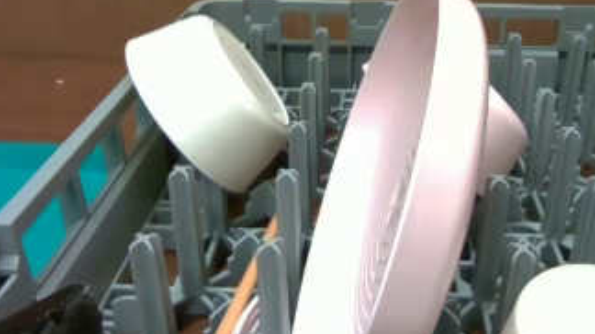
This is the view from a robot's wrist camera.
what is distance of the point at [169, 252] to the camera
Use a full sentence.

Relative to the camera, the point at [169, 252] sits at a depth of 382 millimeters.

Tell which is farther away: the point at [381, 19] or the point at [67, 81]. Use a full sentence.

Between the point at [67, 81] and the point at [381, 19], the one that lies farther from the camera is the point at [67, 81].

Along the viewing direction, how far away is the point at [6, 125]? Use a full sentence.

The distance from the camera to the point at [6, 125] is 561 millimeters.

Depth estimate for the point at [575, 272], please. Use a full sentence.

Seen from the camera, the point at [575, 272] lies at a depth of 193 millimeters.

